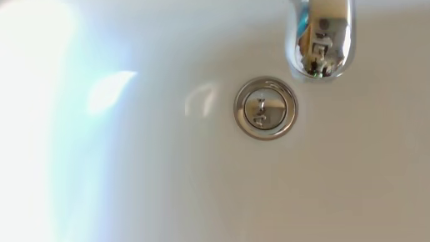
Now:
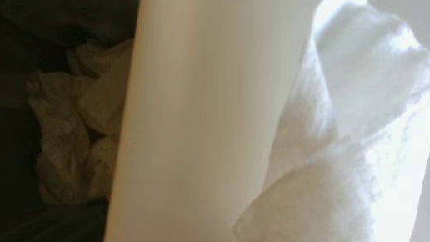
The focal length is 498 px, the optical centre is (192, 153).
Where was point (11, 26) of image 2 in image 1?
out of view
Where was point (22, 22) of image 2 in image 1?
out of view
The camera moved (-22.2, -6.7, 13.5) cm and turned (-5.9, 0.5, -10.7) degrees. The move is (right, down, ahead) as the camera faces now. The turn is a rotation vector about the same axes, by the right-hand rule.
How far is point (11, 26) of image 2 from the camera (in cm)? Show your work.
In image 1: out of view, so can't triangulate
Depth by eye ~ 65.8 cm
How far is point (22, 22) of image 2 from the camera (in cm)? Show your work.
In image 1: out of view, so can't triangulate
Depth by eye ~ 66.3 cm
